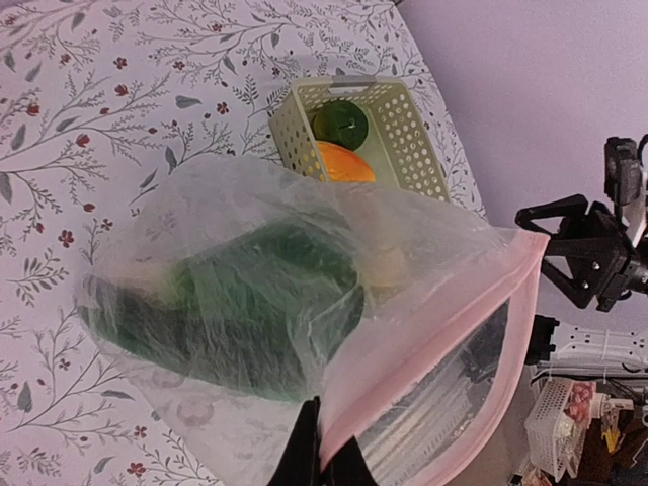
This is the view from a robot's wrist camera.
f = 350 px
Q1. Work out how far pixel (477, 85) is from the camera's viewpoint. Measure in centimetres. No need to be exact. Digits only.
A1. 65

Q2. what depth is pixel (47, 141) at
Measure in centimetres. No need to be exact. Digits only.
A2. 27

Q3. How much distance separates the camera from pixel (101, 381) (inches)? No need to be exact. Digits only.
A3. 11

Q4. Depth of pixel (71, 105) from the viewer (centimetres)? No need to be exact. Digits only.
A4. 29

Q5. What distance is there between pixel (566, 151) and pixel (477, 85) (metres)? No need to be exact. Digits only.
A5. 0.24

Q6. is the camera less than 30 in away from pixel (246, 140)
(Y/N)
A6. Y

